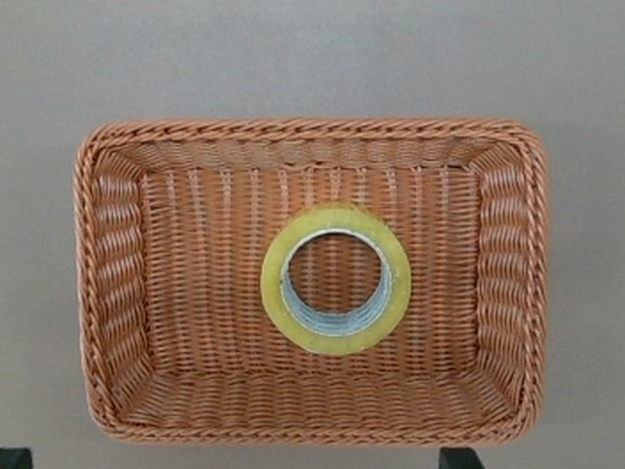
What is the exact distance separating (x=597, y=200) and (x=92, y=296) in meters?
0.403

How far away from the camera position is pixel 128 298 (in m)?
0.542

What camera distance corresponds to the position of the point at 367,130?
0.494 meters

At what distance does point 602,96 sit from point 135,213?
38.4 cm

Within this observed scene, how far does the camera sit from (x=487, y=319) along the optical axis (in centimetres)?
55.8

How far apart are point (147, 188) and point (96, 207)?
0.058 metres

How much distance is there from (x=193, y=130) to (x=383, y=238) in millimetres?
158

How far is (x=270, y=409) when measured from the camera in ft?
1.770

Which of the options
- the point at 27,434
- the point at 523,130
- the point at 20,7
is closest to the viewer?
the point at 523,130

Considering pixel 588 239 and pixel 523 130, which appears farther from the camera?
pixel 588 239

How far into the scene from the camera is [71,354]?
57.6 cm

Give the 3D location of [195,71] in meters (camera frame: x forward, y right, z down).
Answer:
(0.543, -0.094, -0.131)

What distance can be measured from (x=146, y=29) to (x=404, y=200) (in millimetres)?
249

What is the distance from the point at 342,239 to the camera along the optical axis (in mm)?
557

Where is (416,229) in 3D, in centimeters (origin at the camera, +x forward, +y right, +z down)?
(55.6, 8.3, -0.5)

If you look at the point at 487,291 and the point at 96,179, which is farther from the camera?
the point at 487,291

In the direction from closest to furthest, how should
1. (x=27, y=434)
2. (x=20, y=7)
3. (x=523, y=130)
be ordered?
(x=523, y=130) → (x=20, y=7) → (x=27, y=434)

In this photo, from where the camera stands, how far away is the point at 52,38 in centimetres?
53.8

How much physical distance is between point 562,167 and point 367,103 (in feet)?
0.541

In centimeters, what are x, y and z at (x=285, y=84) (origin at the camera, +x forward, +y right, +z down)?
(54.6, -2.2, -12.1)

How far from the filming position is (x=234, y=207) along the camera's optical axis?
1.811 feet

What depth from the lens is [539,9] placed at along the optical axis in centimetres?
53.9

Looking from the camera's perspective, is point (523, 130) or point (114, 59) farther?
point (114, 59)
